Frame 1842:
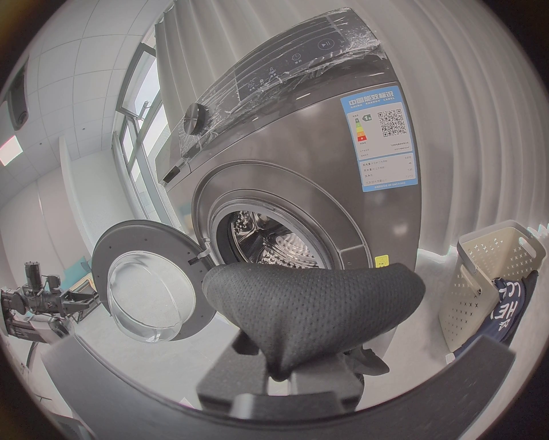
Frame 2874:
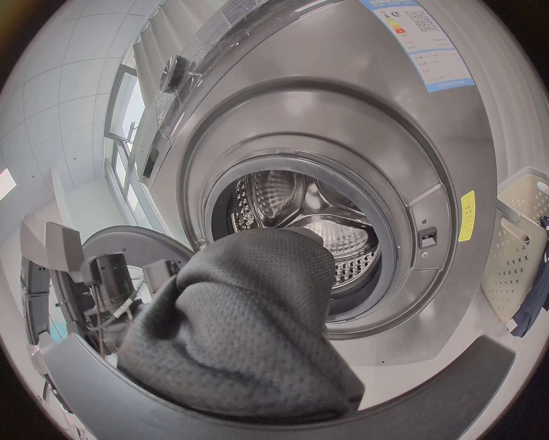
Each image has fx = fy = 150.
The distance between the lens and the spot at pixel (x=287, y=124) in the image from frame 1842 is 0.169 m.
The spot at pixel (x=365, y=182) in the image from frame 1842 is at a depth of 0.158 m.
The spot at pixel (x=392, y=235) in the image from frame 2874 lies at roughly 0.133 m from the camera.
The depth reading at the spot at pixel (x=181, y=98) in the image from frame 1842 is 0.807 m.
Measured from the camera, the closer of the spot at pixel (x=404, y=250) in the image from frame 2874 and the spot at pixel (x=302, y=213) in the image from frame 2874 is the spot at pixel (x=404, y=250) in the image from frame 2874.
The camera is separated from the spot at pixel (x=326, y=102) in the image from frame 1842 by 0.137 m.
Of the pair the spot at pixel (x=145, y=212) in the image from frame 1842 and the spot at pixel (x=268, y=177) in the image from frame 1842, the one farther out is the spot at pixel (x=145, y=212) in the image from frame 1842.
